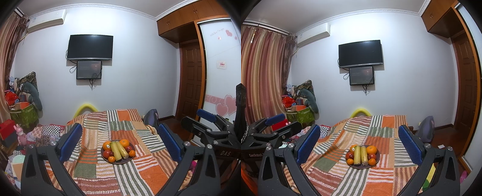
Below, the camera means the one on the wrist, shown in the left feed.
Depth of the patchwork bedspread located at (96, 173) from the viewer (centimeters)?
30.5 cm

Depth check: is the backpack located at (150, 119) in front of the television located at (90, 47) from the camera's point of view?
no

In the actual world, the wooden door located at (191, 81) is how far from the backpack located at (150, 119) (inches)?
51.6 in

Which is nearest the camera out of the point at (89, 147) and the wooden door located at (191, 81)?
the point at (89, 147)

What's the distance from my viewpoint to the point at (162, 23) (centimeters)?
140.2 cm

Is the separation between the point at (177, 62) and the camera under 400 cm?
yes

